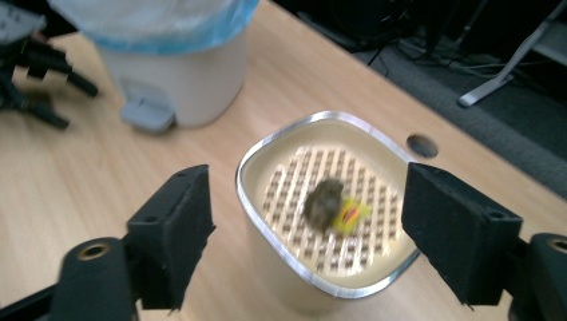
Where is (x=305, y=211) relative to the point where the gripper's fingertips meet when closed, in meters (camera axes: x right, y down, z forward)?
(0.009, 0.035, 0.124)

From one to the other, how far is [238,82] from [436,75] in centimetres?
173.6

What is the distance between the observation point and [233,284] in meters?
0.297

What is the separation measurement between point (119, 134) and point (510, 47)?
231.4 cm

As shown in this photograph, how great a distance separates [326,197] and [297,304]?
12.2cm

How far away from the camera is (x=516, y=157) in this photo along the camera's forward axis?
1436 millimetres

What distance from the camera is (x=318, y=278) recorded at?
18.7cm

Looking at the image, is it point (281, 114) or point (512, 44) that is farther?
point (512, 44)

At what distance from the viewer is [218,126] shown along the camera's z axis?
42.6cm

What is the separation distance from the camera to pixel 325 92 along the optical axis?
500mm

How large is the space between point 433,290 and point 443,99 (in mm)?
1611

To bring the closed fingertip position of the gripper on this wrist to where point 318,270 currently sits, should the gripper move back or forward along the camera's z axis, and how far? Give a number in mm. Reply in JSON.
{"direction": "forward", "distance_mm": 97}

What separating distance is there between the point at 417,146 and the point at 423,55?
1.739 metres

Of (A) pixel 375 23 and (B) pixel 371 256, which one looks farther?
(A) pixel 375 23

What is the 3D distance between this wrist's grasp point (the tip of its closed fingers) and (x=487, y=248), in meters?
0.062

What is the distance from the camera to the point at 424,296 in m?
0.310

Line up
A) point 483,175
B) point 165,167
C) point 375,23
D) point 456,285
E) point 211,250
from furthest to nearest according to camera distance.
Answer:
point 375,23 > point 483,175 > point 165,167 > point 211,250 > point 456,285

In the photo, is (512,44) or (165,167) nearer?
(165,167)

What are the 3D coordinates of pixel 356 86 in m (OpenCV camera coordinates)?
(0.131, -0.132, 0.520)

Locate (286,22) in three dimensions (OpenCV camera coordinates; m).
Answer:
(0.008, -0.303, 0.636)

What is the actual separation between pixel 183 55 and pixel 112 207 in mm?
191

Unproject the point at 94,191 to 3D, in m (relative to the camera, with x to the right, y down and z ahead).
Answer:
(-0.223, 0.038, 0.342)

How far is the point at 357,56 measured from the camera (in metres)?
1.813

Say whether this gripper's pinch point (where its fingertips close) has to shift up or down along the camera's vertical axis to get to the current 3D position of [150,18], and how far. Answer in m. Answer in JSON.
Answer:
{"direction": "up", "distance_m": 0.139}

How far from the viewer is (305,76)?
52.1 centimetres

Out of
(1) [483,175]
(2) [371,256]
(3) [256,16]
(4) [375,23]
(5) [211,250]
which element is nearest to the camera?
(2) [371,256]

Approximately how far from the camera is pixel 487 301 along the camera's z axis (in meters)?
0.071
